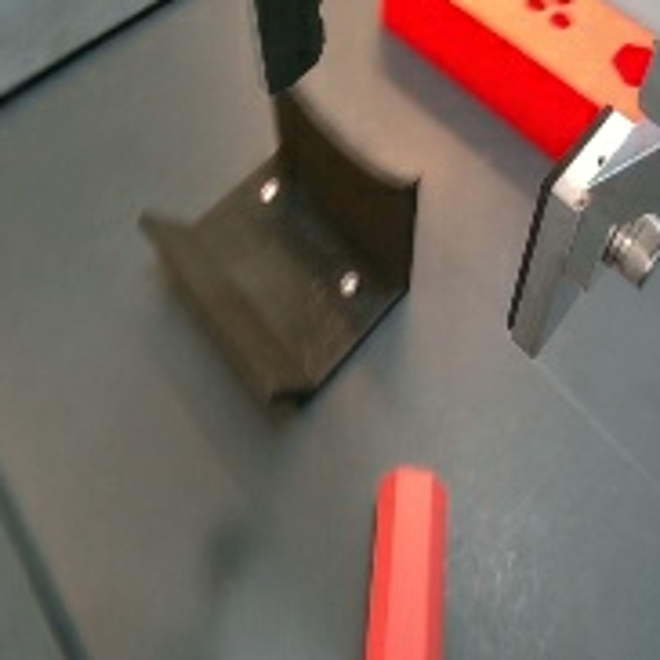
Identify whichever of the point at 248,592 and the point at 444,284 lies farther from the camera.
point at 444,284
camera to the point at 88,549 longer than camera to the small dark grey fixture at 291,262?
No.
how far away is the point at 48,223 from the camera in this shot
In centimeters, please.
37.8
How far does the camera sit from the point at 197,291, in centimeters?
30.4
is the point at 45,375 more distant from the lens than the point at 368,578
Yes.
